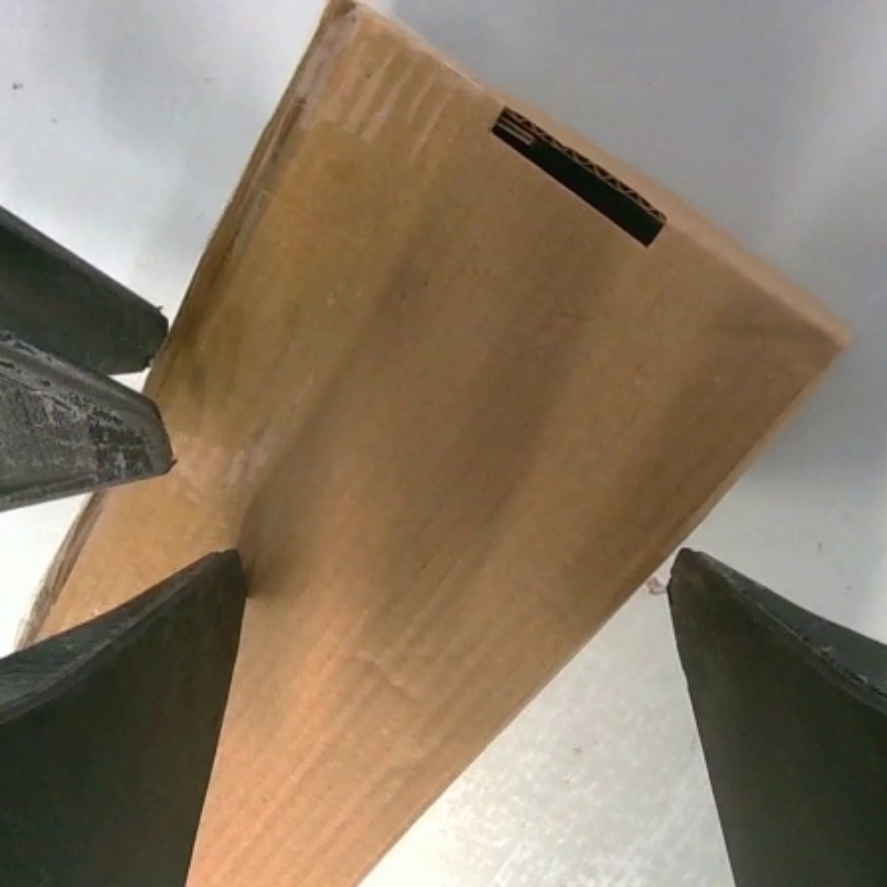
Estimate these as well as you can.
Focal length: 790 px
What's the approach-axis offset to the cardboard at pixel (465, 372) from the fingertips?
About 2.0 centimeters.

